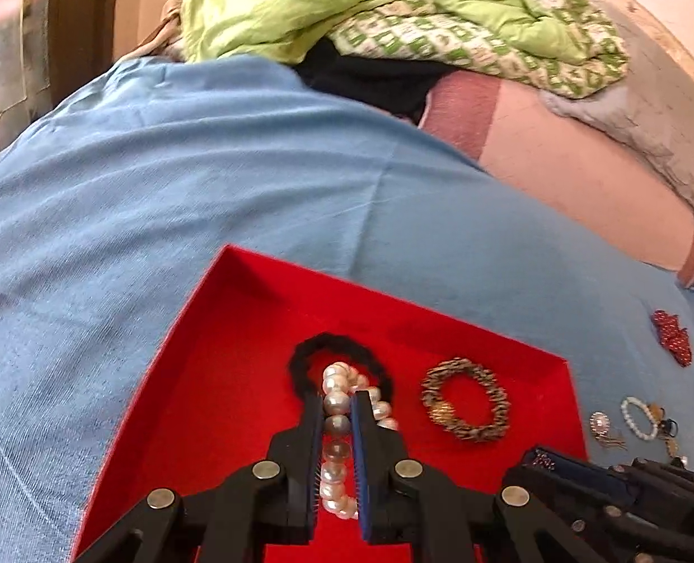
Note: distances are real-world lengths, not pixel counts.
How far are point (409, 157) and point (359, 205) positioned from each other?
17.3 centimetres

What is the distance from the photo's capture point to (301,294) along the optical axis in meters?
0.195

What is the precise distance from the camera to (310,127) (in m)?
0.389

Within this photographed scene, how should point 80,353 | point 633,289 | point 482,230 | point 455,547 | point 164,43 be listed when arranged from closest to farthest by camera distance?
point 455,547 < point 80,353 < point 482,230 < point 633,289 < point 164,43

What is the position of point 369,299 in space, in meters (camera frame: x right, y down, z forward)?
(0.012, 0.010, 0.191)

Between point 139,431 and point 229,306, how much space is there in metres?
0.092

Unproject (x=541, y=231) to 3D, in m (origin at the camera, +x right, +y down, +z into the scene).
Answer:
(0.270, -0.075, 0.422)

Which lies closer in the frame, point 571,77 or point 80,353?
point 80,353

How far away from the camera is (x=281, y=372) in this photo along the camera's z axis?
0.562 feet

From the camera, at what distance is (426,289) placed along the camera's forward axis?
260mm

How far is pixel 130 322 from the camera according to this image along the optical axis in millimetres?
165

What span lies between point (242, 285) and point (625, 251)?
0.773 metres

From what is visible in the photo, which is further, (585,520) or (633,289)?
(633,289)

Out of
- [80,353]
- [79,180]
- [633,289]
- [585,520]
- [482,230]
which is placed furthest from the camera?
[633,289]

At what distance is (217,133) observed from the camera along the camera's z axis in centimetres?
32.2

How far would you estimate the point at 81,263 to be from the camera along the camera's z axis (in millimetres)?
177

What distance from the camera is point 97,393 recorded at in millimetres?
132

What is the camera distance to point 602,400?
0.765ft

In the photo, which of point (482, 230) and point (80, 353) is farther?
point (482, 230)

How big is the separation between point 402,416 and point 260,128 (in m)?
0.329

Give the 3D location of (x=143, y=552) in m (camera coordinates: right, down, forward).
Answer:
(-0.040, 0.052, 0.042)

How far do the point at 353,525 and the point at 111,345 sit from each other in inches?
6.10

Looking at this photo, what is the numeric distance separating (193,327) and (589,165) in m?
0.686
